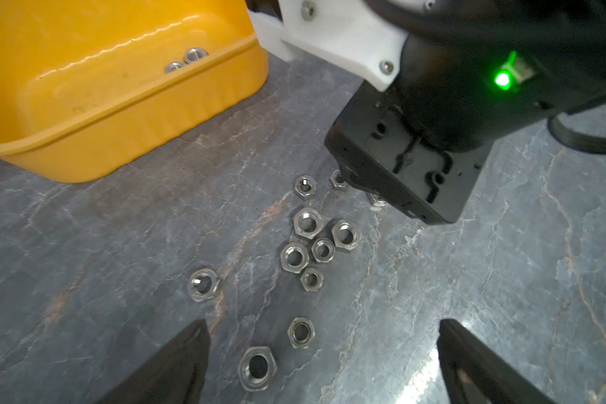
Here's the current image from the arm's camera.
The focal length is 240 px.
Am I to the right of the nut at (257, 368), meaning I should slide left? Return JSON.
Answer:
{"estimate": true}
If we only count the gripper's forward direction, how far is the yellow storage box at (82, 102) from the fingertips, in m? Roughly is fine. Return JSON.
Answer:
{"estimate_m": 0.19}
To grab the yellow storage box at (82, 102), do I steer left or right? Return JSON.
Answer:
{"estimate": "left"}
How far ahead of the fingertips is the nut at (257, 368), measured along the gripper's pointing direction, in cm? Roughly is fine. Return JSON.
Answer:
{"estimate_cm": 4}
